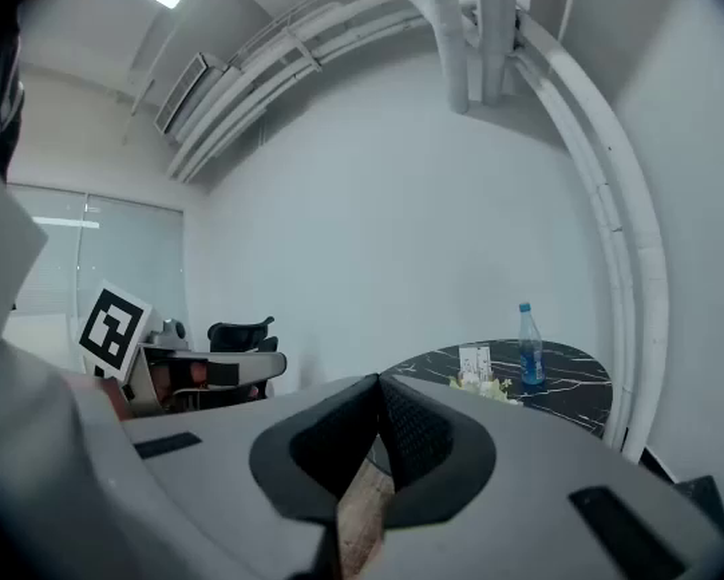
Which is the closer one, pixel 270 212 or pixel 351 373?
pixel 351 373

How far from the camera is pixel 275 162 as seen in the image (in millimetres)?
1483

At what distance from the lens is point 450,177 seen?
2.963 ft

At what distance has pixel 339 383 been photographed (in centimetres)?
10.0

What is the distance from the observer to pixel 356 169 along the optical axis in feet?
3.754

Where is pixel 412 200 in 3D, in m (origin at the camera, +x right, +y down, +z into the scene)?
(0.268, -0.483, 1.002)

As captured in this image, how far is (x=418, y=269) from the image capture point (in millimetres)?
1014

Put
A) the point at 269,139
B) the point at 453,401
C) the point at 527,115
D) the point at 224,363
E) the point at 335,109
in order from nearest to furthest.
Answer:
the point at 453,401 < the point at 224,363 < the point at 527,115 < the point at 335,109 < the point at 269,139

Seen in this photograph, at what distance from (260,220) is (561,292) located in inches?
81.95

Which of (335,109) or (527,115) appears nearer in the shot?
(527,115)

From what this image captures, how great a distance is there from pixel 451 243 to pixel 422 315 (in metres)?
0.400

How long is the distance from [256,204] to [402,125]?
133.3 cm

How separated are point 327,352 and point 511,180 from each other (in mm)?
1467

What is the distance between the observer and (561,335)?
0.700 meters

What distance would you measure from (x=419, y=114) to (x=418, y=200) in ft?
1.895

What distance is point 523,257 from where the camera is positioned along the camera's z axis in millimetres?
775

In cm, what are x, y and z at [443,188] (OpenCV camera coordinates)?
(41.8, -53.0, 92.4)

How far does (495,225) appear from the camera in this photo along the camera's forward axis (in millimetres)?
826

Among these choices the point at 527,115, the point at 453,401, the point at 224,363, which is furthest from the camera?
the point at 527,115

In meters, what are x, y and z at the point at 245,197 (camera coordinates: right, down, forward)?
(-1.105, -0.847, 1.672)

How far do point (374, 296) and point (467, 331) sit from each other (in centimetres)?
53.2

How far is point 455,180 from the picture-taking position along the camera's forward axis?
892 mm

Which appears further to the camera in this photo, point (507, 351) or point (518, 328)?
point (518, 328)
